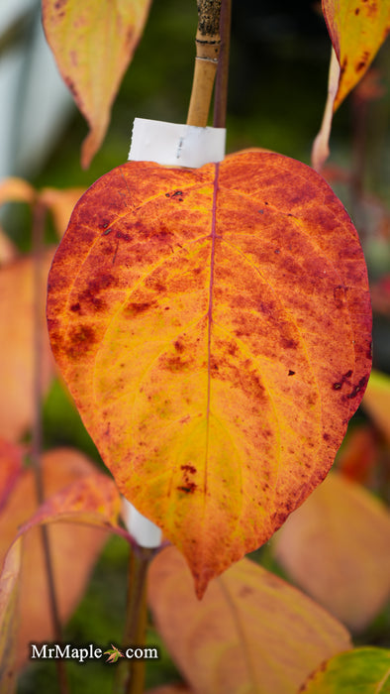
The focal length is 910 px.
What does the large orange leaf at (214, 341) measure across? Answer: 82 mm
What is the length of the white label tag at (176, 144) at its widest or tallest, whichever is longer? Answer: 27 mm
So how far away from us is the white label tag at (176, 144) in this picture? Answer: 271 mm
